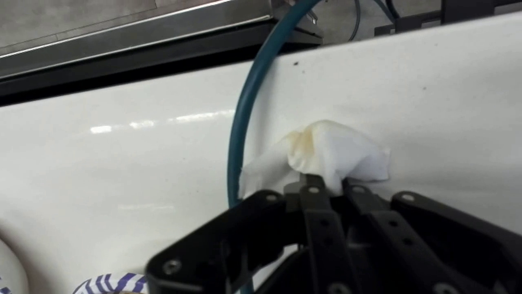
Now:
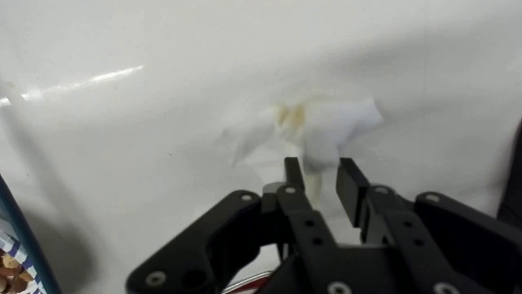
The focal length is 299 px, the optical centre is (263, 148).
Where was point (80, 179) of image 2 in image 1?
hidden
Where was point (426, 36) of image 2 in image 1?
out of view
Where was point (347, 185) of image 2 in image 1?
on the gripper
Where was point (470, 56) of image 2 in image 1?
out of view
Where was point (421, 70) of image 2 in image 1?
out of view
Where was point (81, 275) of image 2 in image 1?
out of view
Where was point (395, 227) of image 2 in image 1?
on the gripper
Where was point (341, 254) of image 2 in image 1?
on the gripper
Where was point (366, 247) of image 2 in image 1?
on the gripper
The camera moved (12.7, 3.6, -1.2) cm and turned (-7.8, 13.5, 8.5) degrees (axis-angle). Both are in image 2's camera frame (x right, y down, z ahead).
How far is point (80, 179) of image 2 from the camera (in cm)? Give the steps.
In image 1: hidden, so can't triangulate
Depth ≈ 22.8 cm
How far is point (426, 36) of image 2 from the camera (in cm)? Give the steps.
In image 1: out of view, so can't triangulate
Depth ≈ 18.7 cm
